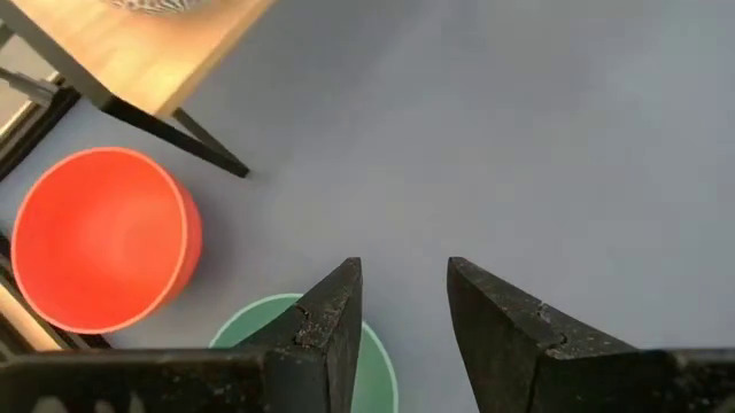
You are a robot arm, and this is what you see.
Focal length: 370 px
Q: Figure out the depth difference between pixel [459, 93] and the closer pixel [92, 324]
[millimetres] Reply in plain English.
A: Pixel [459, 93] is more remote from the camera than pixel [92, 324] by 73 mm.
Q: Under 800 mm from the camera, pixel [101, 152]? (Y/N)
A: Y
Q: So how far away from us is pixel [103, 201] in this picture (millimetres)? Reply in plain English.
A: The distance between the camera and pixel [103, 201] comes out to 351 mm.
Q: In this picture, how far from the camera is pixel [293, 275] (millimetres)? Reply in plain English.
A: Pixel [293, 275] lies at roughly 359 mm from the camera.
